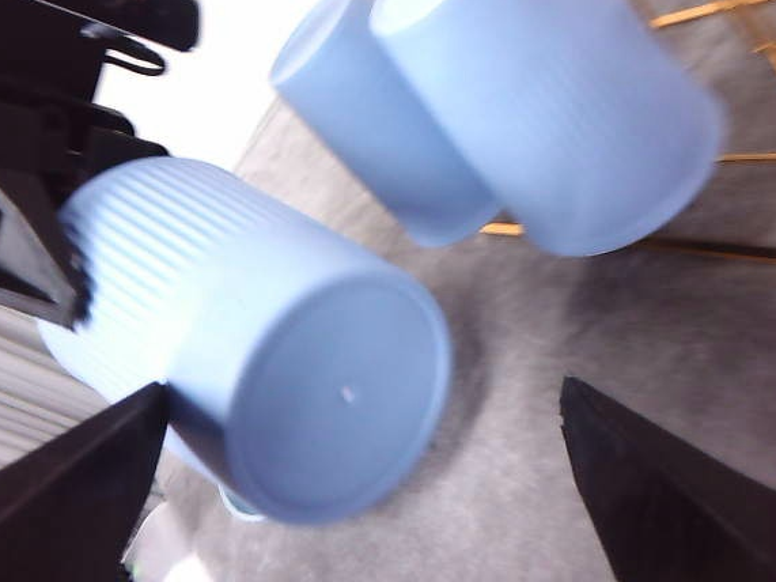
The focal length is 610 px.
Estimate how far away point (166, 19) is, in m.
0.208
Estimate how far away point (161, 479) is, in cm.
52.9
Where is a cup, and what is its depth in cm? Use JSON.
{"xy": [332, 72], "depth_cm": 24.0}
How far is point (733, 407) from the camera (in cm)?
19.8
